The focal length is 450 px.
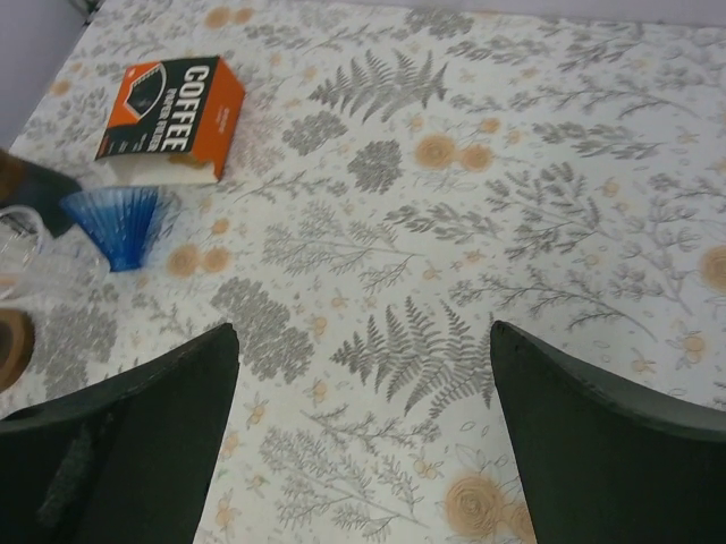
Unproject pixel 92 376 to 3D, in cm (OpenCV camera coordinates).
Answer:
(-28.8, 10.5, 46.0)

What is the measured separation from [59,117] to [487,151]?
0.592 m

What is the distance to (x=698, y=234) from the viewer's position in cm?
35.0

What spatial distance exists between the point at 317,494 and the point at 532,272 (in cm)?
25.7

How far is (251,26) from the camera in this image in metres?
0.574

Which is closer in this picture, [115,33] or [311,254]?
[311,254]

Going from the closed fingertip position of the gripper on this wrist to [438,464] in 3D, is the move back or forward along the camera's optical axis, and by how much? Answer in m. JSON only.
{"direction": "forward", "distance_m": 0.197}

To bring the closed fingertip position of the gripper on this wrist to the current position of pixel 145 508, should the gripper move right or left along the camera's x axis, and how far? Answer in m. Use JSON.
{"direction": "left", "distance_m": 0.042}

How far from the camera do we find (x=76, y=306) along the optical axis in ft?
1.630

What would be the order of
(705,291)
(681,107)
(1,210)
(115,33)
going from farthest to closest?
(115,33), (1,210), (681,107), (705,291)

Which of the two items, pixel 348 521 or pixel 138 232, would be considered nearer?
pixel 348 521

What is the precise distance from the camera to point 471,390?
358 millimetres

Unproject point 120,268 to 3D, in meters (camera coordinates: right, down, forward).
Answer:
(-0.262, -0.009, 0.468)

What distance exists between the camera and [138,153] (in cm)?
46.2

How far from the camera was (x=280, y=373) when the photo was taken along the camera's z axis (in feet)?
1.332

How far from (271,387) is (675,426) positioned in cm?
37.4

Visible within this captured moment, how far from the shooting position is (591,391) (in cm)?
8.6

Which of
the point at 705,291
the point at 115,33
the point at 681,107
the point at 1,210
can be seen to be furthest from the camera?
the point at 115,33

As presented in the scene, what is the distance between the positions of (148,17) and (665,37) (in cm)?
66.0

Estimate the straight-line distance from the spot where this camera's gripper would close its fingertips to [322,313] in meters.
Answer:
0.268

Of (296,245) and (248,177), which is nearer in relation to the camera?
(296,245)

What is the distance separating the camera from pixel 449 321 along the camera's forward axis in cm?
38.1

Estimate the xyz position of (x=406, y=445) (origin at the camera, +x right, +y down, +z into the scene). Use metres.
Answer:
(0.032, 0.136, 0.357)

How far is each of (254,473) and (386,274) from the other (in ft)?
0.684

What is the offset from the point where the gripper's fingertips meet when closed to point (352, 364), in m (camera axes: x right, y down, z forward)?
(-0.012, 0.058, 0.242)

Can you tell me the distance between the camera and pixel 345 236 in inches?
17.11

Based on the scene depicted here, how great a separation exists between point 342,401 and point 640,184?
0.316 m
